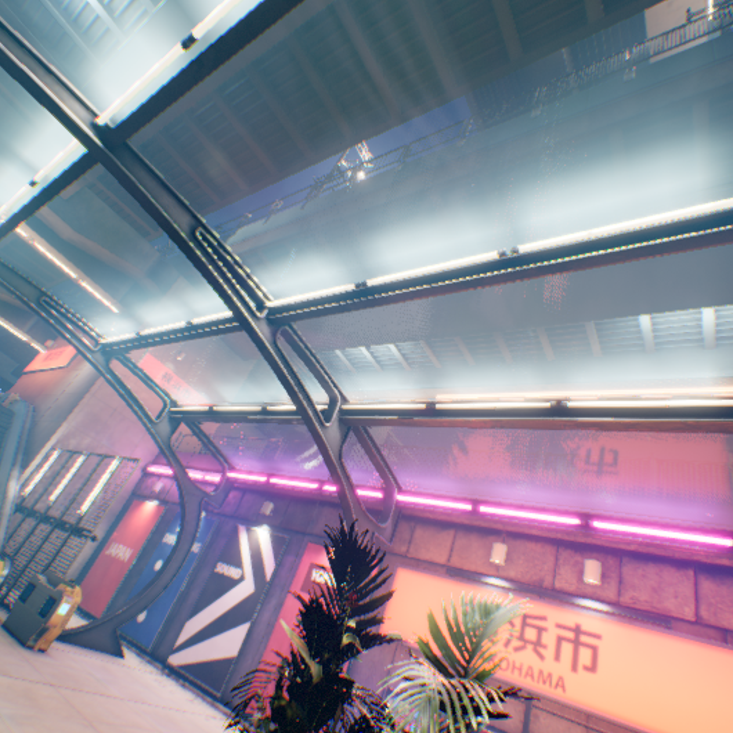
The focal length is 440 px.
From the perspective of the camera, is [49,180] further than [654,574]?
Yes

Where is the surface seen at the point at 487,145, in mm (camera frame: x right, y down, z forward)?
(3859, -7047, 14459)

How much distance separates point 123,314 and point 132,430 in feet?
21.4

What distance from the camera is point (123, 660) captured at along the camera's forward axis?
12005mm

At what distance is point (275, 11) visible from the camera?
415cm

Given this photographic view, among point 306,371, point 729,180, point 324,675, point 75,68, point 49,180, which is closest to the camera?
point 324,675

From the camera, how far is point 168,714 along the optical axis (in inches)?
351

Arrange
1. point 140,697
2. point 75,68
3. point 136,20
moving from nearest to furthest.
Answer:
1. point 140,697
2. point 136,20
3. point 75,68

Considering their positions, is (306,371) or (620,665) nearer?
(620,665)

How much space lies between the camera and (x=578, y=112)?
12832 millimetres

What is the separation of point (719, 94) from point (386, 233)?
998cm

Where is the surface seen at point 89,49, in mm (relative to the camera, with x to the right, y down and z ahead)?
(-9178, -10460, 14719)

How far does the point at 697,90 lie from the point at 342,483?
12331 mm

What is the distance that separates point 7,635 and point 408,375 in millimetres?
17591

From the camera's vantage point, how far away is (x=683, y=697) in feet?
23.4

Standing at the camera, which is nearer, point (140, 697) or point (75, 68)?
point (140, 697)

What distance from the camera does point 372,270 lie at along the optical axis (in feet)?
61.8

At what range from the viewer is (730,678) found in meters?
7.03

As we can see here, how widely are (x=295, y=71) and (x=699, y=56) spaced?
10732 millimetres

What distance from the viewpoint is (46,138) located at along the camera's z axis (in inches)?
659

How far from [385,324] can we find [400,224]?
423cm

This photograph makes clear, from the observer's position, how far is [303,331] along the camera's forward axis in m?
21.3

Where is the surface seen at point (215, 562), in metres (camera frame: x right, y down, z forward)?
(-5.15, 6.65, 14.73)
